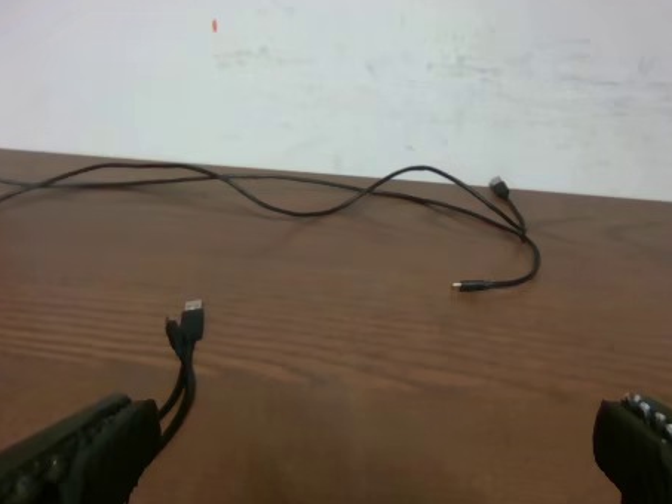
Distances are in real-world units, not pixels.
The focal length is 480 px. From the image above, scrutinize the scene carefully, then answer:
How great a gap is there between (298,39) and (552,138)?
1.050 ft

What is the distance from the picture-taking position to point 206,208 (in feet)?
1.734

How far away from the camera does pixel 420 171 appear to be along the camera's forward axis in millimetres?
605

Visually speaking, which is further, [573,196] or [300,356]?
[573,196]

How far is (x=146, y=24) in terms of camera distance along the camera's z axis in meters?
0.562

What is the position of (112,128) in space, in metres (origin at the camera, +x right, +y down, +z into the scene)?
(-0.280, -0.156, 0.632)

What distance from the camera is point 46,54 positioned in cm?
59.5

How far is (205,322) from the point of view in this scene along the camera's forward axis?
1.220 feet

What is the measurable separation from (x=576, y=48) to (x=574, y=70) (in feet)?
0.078

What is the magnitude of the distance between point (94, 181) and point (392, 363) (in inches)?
16.91

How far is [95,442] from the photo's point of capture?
0.078 metres

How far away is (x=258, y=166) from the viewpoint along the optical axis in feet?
2.072

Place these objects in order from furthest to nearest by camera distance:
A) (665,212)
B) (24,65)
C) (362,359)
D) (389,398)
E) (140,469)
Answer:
(24,65)
(665,212)
(362,359)
(389,398)
(140,469)

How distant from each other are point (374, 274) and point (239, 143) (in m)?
0.291

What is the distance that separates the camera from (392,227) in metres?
0.505

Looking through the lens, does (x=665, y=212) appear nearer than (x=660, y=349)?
No

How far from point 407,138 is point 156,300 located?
34.7 cm

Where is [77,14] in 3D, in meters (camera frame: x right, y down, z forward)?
(-0.289, -0.268, 0.567)

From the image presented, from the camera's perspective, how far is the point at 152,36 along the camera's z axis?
22.38 inches

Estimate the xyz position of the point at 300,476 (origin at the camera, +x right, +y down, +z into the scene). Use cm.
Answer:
(-1.9, 12.2, 26.4)

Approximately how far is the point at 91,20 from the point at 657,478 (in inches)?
26.22

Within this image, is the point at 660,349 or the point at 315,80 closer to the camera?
the point at 660,349

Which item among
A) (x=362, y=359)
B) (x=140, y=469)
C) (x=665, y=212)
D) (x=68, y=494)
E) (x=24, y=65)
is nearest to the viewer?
(x=68, y=494)
